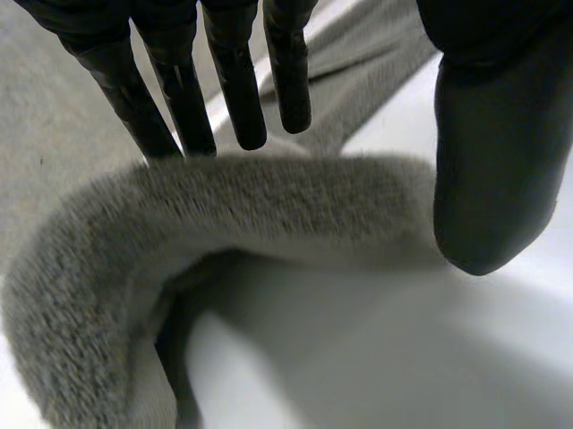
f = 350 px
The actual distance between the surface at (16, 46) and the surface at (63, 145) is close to 161 mm.
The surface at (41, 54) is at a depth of 575 mm.
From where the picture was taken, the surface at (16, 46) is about 557 mm away.
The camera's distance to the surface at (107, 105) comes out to 641 mm.
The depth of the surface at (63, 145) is 617 mm.
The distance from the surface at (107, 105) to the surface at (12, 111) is 144 mm.
